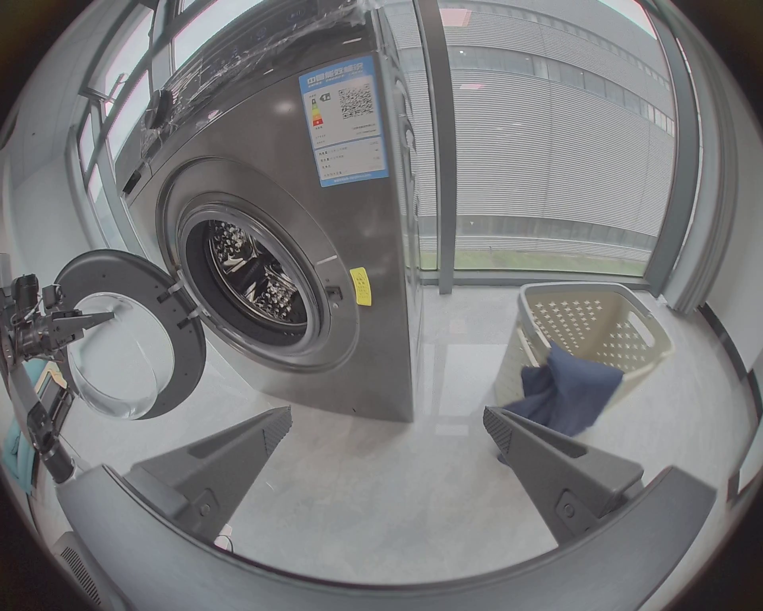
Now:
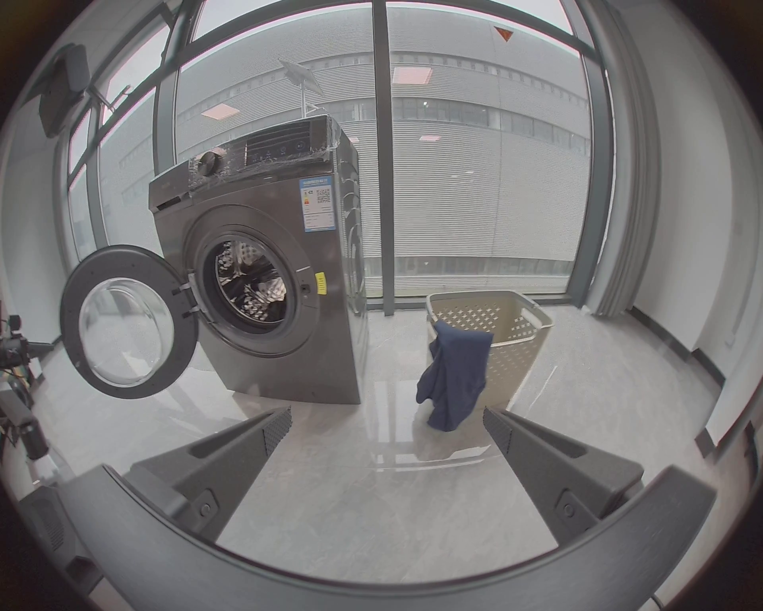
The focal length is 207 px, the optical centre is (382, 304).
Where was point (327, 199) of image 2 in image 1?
[366, 108]
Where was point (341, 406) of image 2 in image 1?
[388, 422]
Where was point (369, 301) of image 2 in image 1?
[423, 275]
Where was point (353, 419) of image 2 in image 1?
[403, 441]
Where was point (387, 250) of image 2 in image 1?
[444, 209]
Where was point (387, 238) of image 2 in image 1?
[445, 194]
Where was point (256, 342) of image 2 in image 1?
[275, 353]
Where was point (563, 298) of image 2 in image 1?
[640, 284]
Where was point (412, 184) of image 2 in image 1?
[477, 123]
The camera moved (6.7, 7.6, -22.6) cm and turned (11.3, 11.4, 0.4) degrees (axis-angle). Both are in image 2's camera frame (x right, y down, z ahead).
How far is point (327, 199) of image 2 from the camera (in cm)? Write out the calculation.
Match in image 1: (366, 108)
Lens distortion: too large to triangulate
Depth ~ 38.0 cm
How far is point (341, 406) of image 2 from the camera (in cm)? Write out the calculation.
Match in image 1: (388, 422)
Lens distortion: too large to triangulate
Depth ~ 70.1 cm
